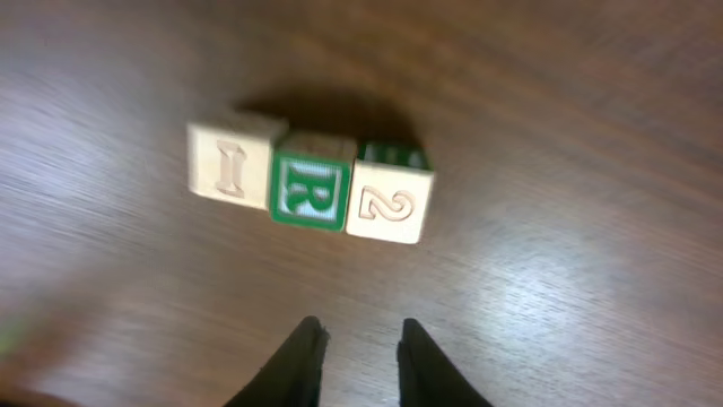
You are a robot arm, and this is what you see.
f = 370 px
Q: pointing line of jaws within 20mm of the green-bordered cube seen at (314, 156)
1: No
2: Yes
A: 1: No
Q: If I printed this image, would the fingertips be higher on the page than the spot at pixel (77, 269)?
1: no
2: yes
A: 1: no
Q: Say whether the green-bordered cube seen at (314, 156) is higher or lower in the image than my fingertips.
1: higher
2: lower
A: 1: higher
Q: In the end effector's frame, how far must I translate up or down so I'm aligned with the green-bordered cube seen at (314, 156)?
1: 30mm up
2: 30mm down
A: 1: 30mm up
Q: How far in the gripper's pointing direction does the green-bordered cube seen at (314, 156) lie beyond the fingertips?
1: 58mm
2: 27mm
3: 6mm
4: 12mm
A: 1: 58mm
